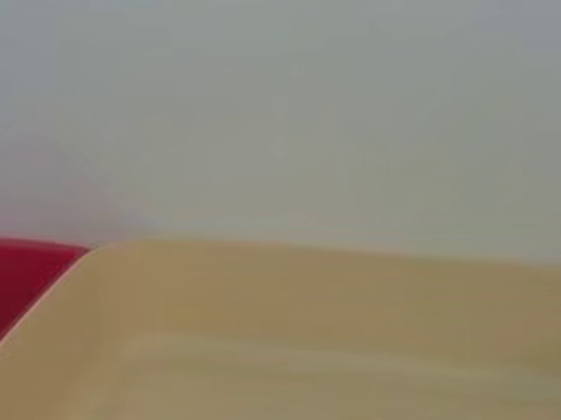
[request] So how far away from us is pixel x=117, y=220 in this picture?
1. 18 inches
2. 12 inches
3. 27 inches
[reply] 1
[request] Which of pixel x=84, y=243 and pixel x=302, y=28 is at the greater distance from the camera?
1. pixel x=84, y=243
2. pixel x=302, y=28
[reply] 1
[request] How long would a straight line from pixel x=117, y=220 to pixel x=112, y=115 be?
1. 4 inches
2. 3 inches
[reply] 2
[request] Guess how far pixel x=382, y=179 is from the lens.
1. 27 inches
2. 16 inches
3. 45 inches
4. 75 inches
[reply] 2
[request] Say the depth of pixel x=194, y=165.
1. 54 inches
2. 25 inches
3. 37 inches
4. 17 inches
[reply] 4
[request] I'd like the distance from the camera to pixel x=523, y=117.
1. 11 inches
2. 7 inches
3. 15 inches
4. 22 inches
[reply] 3
